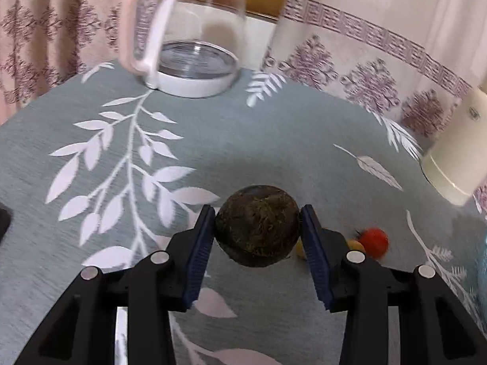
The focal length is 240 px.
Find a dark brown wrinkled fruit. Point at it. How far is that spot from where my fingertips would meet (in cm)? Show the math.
Where the fingertips would meet: at (255, 214), depth ≈ 13.1 cm
Dark brown wrinkled fruit: at (257, 222), depth ≈ 10.8 cm
Forward = object depth − fingertip depth = 10.8 − 13.1 = -2.3 cm
Right of the fingertips ≈ 0.1 cm
Down from the fingertips ≈ -0.2 cm
Straight-line distance = √(forward² + right² + down²) = √((-2.3)² + 0.1² + (-0.2)²) = 2.3 cm
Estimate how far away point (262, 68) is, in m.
0.485
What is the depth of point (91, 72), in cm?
29.2
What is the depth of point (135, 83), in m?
0.312
